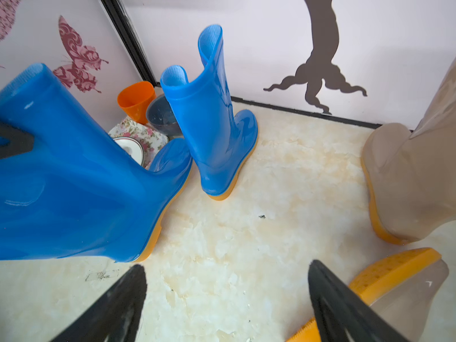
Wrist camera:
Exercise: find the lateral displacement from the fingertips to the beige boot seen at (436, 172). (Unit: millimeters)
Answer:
right: 230 mm
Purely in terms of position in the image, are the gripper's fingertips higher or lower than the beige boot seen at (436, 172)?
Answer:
lower
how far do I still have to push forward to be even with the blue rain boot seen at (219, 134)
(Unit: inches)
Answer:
around 8.3 in
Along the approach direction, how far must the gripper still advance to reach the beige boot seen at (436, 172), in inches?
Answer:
around 4.9 in
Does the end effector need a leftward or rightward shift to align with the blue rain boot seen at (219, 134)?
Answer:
left
